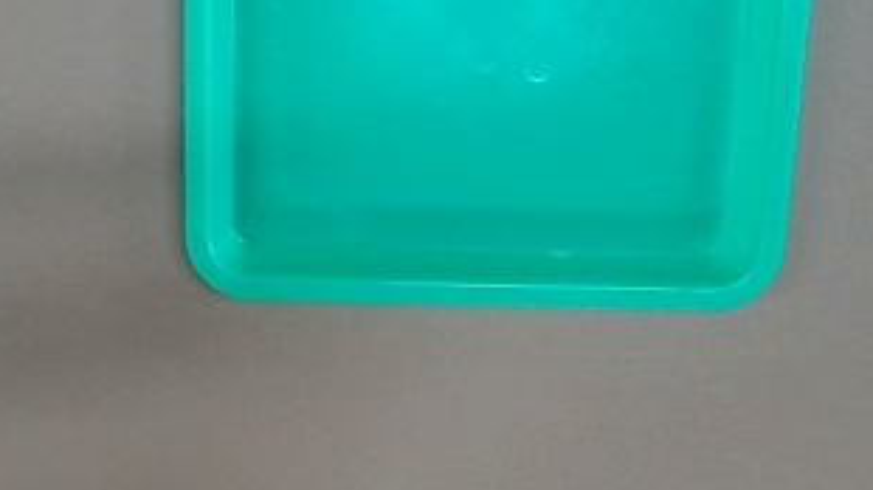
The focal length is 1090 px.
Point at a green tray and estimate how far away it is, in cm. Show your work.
Location: (497, 49)
Endpoints: (187, 57), (801, 66)
Apparent size = √((801 - 187)² + (66 - 57)²) = 614 px
Actual size ≈ 33.1 cm
Depth = focal length · actual size / apparent size = 1090 · 33.1 / 614 = 58.8 cm
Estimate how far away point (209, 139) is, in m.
0.61
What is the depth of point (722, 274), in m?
0.61
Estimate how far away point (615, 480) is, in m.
0.66
